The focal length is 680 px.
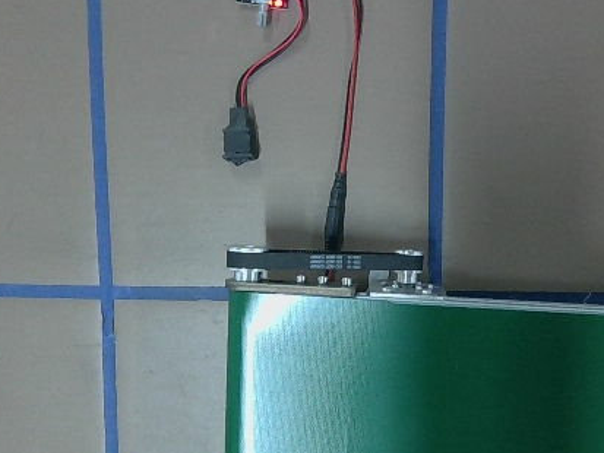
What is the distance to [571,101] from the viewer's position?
1.482ft

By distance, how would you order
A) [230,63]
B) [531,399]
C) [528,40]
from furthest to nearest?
[230,63] → [528,40] → [531,399]

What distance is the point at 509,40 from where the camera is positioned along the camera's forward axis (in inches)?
17.95

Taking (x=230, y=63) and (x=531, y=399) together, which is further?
(x=230, y=63)

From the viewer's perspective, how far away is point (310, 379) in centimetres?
41.4

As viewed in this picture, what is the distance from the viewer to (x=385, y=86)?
1.541ft

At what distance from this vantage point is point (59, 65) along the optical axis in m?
0.504

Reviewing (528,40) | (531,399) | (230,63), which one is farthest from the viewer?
(230,63)

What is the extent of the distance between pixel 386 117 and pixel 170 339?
0.224m

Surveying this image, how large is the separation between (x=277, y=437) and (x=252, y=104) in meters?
0.227

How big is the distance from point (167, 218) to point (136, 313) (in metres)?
0.074

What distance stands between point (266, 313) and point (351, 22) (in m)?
0.208

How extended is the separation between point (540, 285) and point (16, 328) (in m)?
0.383

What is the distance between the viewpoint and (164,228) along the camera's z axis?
498 mm

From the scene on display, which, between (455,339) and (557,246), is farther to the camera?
(557,246)

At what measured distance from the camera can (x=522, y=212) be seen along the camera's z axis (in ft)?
1.508

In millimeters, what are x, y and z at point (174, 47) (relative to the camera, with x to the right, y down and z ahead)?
(-88, -125, 490)

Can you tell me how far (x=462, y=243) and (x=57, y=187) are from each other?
293 mm

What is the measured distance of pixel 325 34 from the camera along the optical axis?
0.474 metres

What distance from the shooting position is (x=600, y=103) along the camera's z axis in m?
0.449

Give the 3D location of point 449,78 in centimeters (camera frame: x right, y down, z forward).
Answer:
(10.1, -10.1, 46.3)

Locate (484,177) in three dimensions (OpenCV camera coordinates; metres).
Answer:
(0.126, -0.034, 0.462)

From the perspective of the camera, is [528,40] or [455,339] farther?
[528,40]
